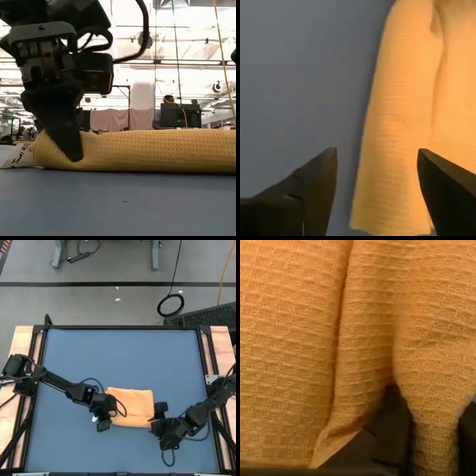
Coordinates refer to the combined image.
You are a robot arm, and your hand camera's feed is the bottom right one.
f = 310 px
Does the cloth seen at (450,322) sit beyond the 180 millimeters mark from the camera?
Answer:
No.
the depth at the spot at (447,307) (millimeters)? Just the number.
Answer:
81
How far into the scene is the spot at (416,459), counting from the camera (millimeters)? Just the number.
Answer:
80
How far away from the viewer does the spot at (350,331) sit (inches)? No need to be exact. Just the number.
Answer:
4
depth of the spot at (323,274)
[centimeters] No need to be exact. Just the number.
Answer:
10
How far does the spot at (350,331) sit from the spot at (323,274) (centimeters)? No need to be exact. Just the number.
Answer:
2
